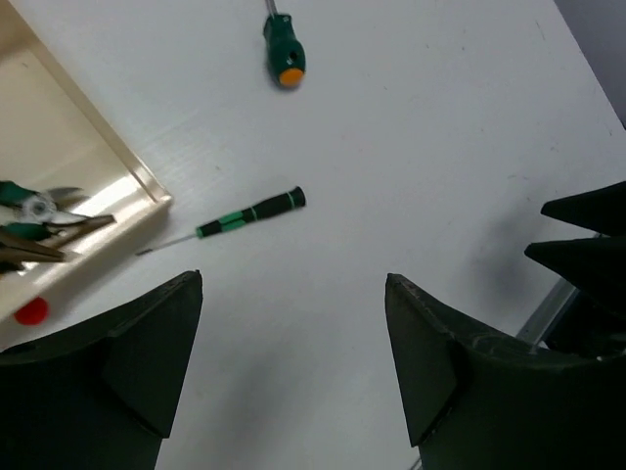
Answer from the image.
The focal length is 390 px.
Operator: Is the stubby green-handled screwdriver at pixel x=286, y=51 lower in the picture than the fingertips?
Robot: No.
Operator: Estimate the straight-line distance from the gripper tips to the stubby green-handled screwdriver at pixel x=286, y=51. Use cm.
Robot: The distance separating the stubby green-handled screwdriver at pixel x=286, y=51 from the fingertips is 25.4 cm.
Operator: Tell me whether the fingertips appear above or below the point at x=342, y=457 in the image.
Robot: In the image, the fingertips are above the point at x=342, y=457.
